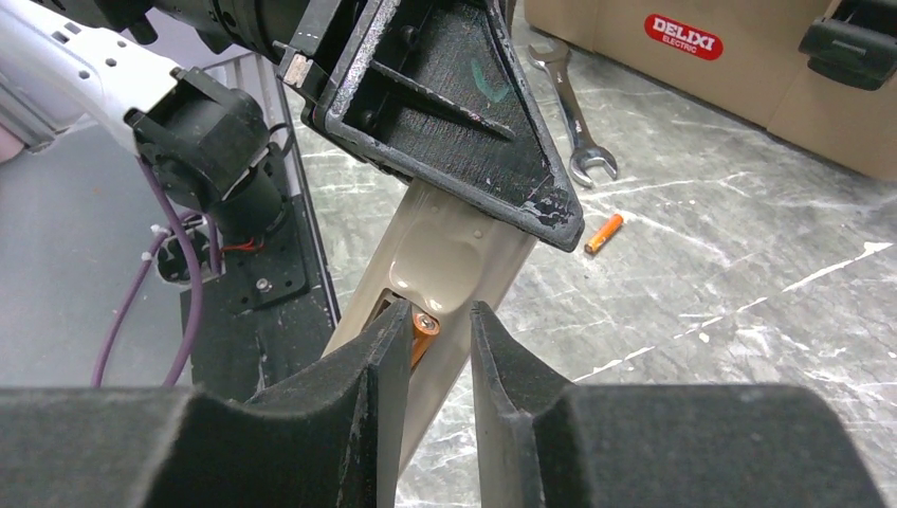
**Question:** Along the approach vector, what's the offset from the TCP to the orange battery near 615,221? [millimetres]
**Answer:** It's 193 mm.

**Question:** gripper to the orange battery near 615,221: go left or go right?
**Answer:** For the orange battery near 615,221, it's right.

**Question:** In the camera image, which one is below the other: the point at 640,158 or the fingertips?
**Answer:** In the camera image, the fingertips are below the point at 640,158.

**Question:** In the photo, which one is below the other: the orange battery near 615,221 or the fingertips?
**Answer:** In the photo, the fingertips are below the orange battery near 615,221.

